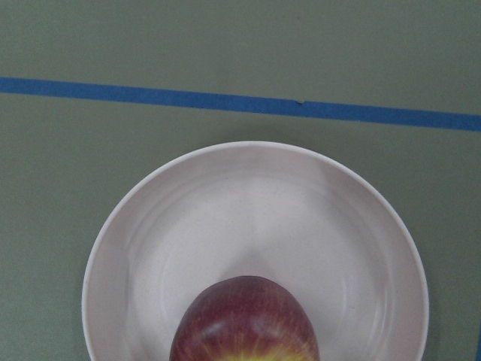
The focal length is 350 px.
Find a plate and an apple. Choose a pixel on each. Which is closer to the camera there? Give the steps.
Plate: at (278, 212), depth ≈ 22.5 cm
Apple: at (244, 319), depth ≈ 17.4 cm
Compare the depths: 17.4 < 22.5
Closer to the camera: apple
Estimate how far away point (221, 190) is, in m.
0.223
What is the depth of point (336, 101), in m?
0.232
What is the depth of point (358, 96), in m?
0.231
